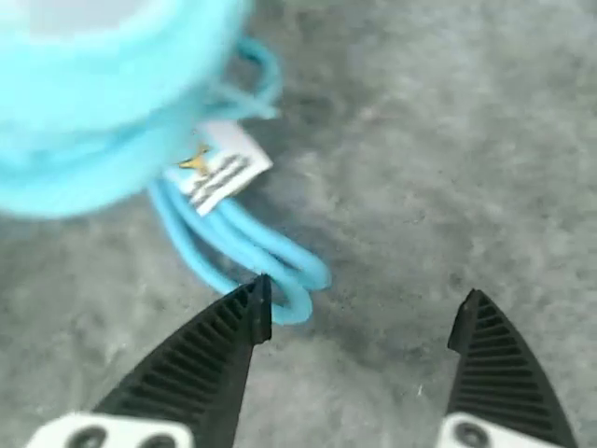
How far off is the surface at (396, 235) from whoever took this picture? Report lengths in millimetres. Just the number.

139

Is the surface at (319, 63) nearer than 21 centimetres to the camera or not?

Yes.

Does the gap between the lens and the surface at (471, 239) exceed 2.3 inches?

Yes.

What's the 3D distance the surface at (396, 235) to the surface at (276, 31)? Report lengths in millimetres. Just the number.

76

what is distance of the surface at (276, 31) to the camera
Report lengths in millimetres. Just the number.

133

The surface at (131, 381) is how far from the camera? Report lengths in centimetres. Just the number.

8.6

